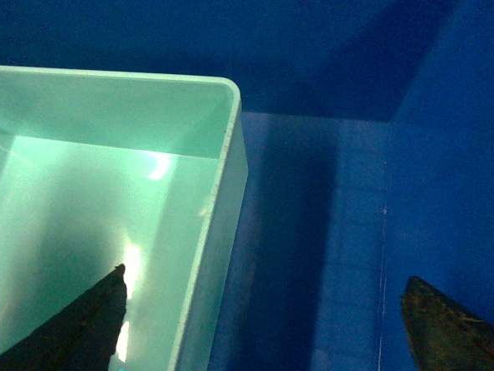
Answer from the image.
(1) The box sits on which side of the fingers, left or right?
Solution: left
